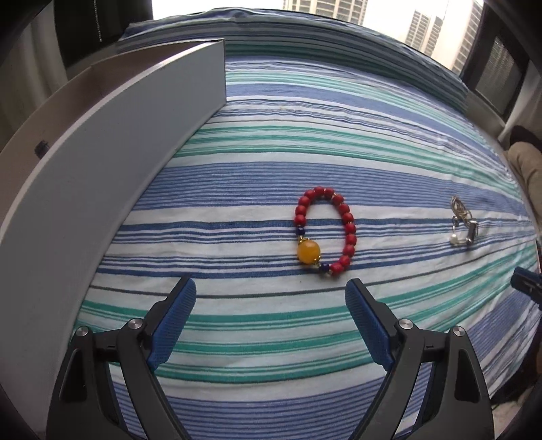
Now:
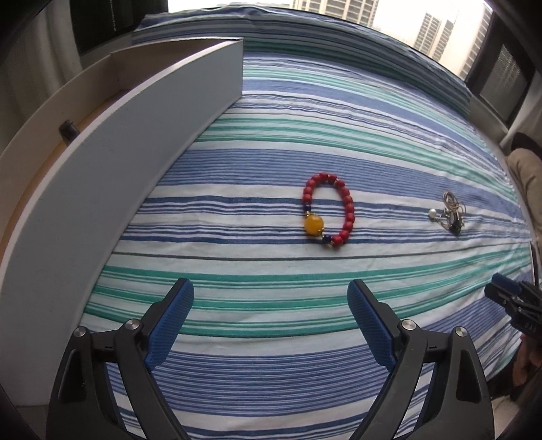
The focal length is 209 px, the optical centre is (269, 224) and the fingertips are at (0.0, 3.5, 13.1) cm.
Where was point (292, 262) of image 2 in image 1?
[284, 298]
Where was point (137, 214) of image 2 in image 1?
[112, 243]
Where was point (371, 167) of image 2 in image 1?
[372, 175]
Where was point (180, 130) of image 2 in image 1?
[158, 143]
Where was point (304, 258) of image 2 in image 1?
[298, 291]
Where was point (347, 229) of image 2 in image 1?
[348, 254]
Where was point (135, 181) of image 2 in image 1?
[109, 203]
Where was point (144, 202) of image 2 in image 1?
[118, 230]
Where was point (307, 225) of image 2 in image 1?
[300, 253]
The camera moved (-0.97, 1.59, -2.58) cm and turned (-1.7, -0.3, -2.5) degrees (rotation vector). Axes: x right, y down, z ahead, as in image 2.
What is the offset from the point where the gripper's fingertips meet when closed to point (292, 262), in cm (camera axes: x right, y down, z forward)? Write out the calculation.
Match in image 1: (284, 298)
Lens distortion: small
Corrected for the turn = (284, 298) rotated by (1.7, 0.3, 2.5) degrees = (282, 292)
Shift in y = 292 − 262 = 30 px
Pixels from centre = 292 − 224 = 68 px
Depth = (focal length × move down − pixels from centre × move ahead) / shift = (209 × 1.59 − 68 × (-2.58)) / 30 = (332.31 − (-175.44)) / 30 = 507.75 / 30 = 16.9 cm
Right of the camera ≈ 2.0 cm
Down from the camera ≈ 3.2 cm
From the fingertips = (right, down, depth) − fingertips = (2.0, 3.2, 16.9) − (0.0, 3.5, 13.1) = (2.0, -0.3, 3.8) cm
Is that point where the fingertips would close? no
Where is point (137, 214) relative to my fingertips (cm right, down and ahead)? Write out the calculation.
Match in image 1: (112, 243)
Lens distortion: too large to triangulate
Estimated depth ≈ 16.6 cm
Right of the camera ≈ -12.2 cm
Down from the camera ≈ -0.9 cm
From the fingertips = (right, down, depth) − fingertips = (-12.2, -0.9, 16.6) − (0.0, 3.5, 13.1) = (-12.2, -4.4, 3.5) cm
Is that point where the fingertips would close? no
